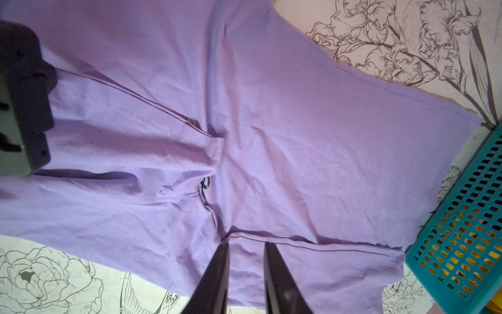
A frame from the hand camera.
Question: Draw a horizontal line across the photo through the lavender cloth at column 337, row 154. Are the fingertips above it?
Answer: No.

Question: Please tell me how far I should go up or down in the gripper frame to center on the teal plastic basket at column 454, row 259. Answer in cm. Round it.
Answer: You'd move 16 centimeters down.

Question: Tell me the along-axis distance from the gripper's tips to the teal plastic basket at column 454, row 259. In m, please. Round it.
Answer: The teal plastic basket at column 454, row 259: 0.11 meters.

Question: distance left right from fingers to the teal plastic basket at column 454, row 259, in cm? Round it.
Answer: It comes to 30 centimeters to the right.

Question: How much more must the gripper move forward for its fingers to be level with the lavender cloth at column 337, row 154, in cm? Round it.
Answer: 16 centimeters or so.

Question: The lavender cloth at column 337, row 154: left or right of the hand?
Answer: That's right.

